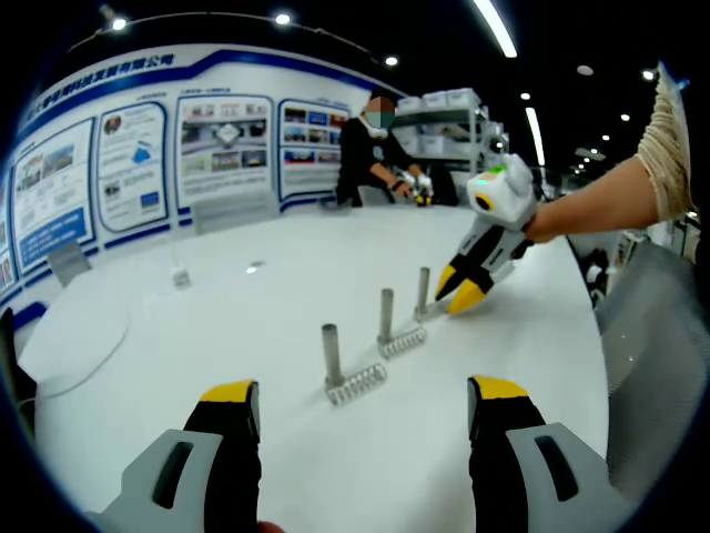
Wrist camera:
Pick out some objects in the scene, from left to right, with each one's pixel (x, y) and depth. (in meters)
gray chair: [224, 212], 0.896 m
metal rod: [334, 378], 0.180 m
metal spring: [358, 383], 0.182 m
gray chair: [369, 195], 1.479 m
metal rod: [387, 294], 0.218 m
white storage bin: [402, 133], 2.723 m
white storage bin: [406, 104], 2.222 m
white storage bin: [412, 146], 2.454 m
metal spring: [413, 339], 0.234 m
metal rod: [424, 273], 0.272 m
white storage bin: [430, 144], 2.265 m
white storage bin: [437, 99], 1.915 m
white storage bin: [455, 147], 2.207 m
white storage bin: [465, 97], 1.666 m

